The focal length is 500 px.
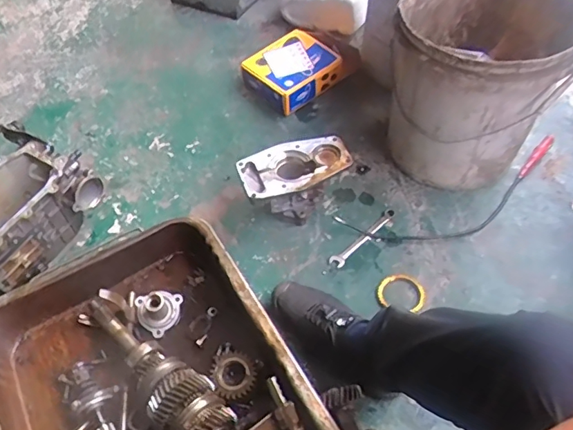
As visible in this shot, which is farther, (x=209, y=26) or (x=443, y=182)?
(x=209, y=26)

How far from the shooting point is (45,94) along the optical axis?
1.215m

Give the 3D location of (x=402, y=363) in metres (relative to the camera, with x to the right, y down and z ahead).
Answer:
(0.134, 0.174, 0.594)

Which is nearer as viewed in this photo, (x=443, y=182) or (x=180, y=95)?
(x=443, y=182)

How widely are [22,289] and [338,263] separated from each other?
56.9 centimetres

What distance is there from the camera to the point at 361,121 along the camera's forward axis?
1.175 meters

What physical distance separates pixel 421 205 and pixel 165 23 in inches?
34.47

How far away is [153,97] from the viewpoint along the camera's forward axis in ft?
3.980

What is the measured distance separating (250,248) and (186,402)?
0.335 metres

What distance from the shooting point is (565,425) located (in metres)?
0.341

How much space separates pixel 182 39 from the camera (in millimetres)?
1338

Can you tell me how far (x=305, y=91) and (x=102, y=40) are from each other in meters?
0.627

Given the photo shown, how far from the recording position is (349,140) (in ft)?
3.749

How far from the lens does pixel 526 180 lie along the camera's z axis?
99.3 centimetres

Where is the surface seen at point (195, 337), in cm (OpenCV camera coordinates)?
(-15.7, 21.2, 84.5)

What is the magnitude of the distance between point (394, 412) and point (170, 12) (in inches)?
46.39

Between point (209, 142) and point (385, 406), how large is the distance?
64.7cm

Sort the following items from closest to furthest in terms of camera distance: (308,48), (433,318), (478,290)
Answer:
(433,318) < (478,290) < (308,48)

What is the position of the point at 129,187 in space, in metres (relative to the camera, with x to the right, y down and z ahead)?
(-0.346, -0.060, 1.073)

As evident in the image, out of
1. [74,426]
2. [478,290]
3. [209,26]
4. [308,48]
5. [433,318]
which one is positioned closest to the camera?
[433,318]

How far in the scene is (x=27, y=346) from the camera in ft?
2.719

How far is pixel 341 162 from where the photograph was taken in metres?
0.938

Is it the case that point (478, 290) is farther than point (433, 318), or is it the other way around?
point (478, 290)
